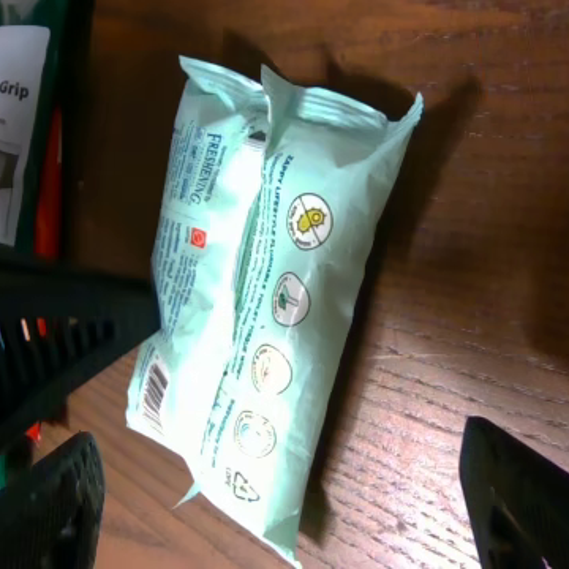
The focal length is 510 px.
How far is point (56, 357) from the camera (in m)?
0.15
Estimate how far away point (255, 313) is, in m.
0.13
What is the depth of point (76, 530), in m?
0.08
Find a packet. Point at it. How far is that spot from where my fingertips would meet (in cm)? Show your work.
Where the fingertips would meet: pixel (267, 470), depth ≈ 9.5 cm
Packet: pixel (239, 357), depth ≈ 13.5 cm
Ahead = object depth − fingertip depth = 13.5 − 9.5 = 4.0 cm
Right of the fingertips ≈ -0.7 cm
Down from the fingertips ≈ -1.5 cm
Straight-line distance = √(ahead² + right² + down²) = √(4.0² + (-0.7)² + (-1.5)²) = 4.3 cm
